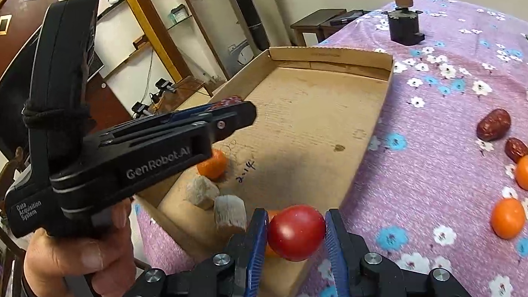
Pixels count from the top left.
Q1. What's the minimum gripper opening that fits around the red tomato @ [296, 231]?
A1. Maybe 2.7cm.

Q2. Depth reading at the red tomato @ [296, 231]?
A2. It's roughly 10.5cm from the lens.

Q3. In terms of distance to the camera, which is greater: the wrinkled dark red date @ [493, 128] or the box @ [317, 99]?
A3. The box lies farther out.

Q4. How far does the wrinkled dark red date @ [493, 128] sit from the box @ [317, 99]?
A4. Close to 21.5cm.

